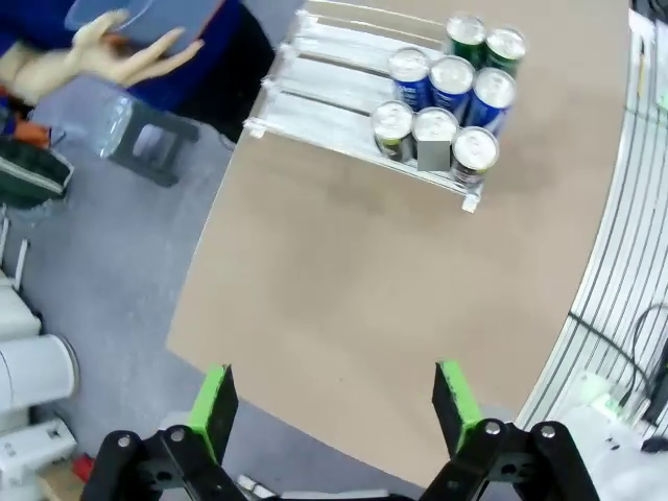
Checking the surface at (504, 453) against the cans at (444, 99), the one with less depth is the surface at (504, 453).
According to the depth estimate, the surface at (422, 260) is 53.3cm from the camera.
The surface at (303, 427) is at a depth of 56.8cm.
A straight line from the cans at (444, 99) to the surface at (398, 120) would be 6.4cm long.
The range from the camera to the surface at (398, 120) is 42.3cm.
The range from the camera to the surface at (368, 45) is 55.4cm.
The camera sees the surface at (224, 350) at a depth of 60.5cm.
